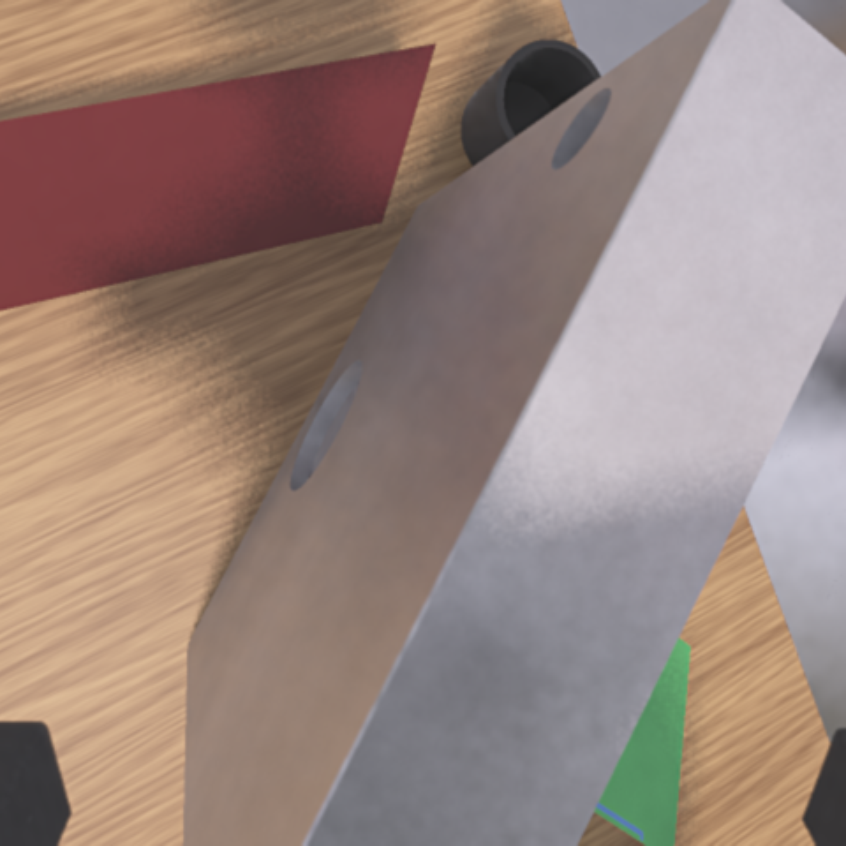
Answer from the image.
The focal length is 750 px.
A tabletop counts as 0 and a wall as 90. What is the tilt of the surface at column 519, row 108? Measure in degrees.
0
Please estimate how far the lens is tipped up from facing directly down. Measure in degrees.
18
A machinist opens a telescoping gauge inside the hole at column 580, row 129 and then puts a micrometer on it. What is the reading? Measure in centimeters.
2
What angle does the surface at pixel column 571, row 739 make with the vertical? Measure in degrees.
90
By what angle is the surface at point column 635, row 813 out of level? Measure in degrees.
36
